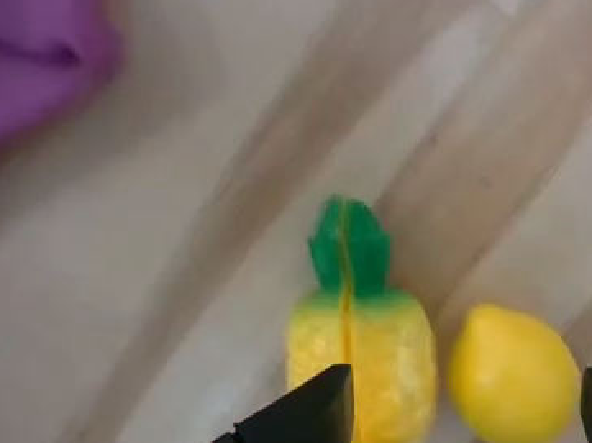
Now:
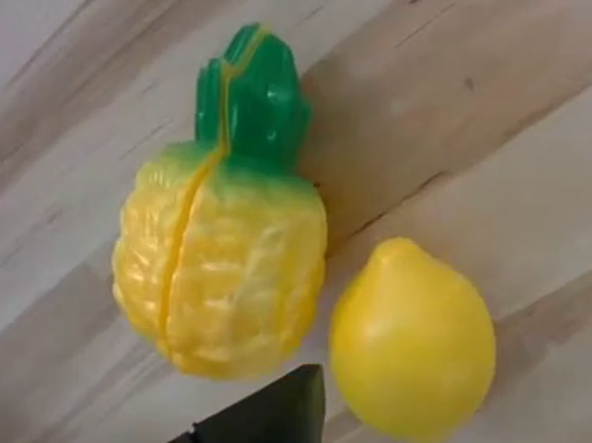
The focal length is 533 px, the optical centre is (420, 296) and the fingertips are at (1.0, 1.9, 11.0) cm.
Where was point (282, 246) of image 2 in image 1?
[414, 341]
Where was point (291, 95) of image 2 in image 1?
[378, 235]
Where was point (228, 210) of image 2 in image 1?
[377, 329]
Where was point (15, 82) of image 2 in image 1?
[151, 297]
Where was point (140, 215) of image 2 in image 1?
[307, 355]
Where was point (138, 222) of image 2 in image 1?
[306, 360]
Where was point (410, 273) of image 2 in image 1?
[499, 328]
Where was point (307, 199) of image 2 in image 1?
[411, 301]
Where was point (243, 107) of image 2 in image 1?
[359, 254]
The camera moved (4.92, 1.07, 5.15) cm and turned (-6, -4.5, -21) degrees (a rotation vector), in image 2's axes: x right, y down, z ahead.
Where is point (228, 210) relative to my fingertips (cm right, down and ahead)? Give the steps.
Match in image 1: (377, 329)
Lens distortion: small
Corrected for the turn = (377, 329) rotated by (6, 4.5, 21) degrees = (419, 264)
Shift in x = 419 − 228 = 191 px
Pixels from centre = 419 − 420 = -1 px
Depth = (focal length × move right − pixels from centre × move ahead) / shift = (533 × 4.92 − (-1) × 5.15) / 191 = (2622.36 − (-5.15)) / 191 = 2627.51 / 191 = 13.8 cm
Right of the camera = (x − centre x) × depth / focal length = (228 − 420) × 13.8 / 533 = -5.0 cm
Down from the camera = (y − centre y) × depth / focal length = (210 − 296) × 13.8 / 533 = -2.2 cm
Offset = (right, down, depth) − fingertips = (-5.0, -2.2, 13.8) − (1.0, 1.9, 11.0) = (-6.0, -4.1, 2.8) cm
If I closed now, would that point be between the fingertips? no
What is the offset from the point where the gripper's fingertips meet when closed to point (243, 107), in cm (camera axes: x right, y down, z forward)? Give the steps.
Match in image 1: (359, 254)
Lens distortion: small
Corrected for the turn = (359, 254) rotated by (6, 4.5, 21) degrees = (429, 187)
Shift in x = 429 − 243 = 186 px
Pixels from centre = 429 − 420 = 9 px
Depth = (focal length × move right − pixels from centre × move ahead) / shift = (533 × 4.92 − 9 × 5.15) / 186 = (2622.36 − 46.35) / 186 = 2576.01 / 186 = 13.8 cm
Right of the camera = (x − centre x) × depth / focal length = (243 − 420) × 13.8 / 533 = -4.6 cm
Down from the camera = (y − centre y) × depth / focal length = (107 − 296) × 13.8 / 533 = -4.9 cm
Offset = (right, down, depth) − fingertips = (-4.6, -4.9, 13.8) − (1.0, 1.9, 11.0) = (-5.6, -6.8, 2.8) cm
If I closed now, would that point be between the fingertips? no
